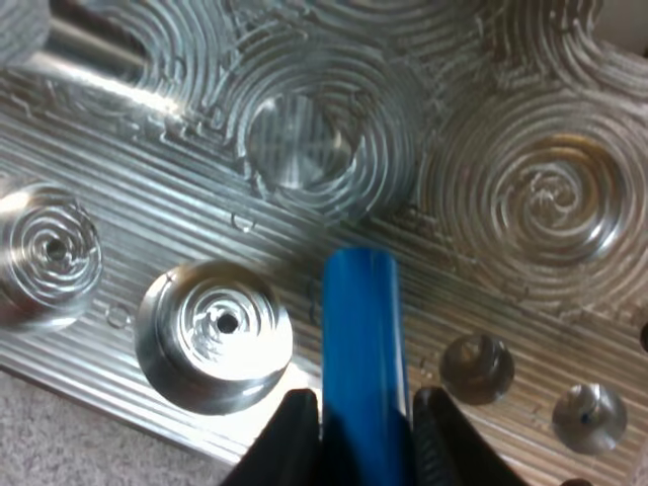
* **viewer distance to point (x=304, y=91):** 14.8 cm
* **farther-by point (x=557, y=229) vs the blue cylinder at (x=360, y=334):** 4.3 cm
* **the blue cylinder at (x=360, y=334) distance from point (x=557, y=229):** 6.8 cm
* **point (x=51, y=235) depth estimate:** 15.7 cm
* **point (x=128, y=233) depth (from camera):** 15.5 cm
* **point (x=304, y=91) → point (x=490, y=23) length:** 4.6 cm
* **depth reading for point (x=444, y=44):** 14.5 cm
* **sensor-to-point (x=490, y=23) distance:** 14.4 cm
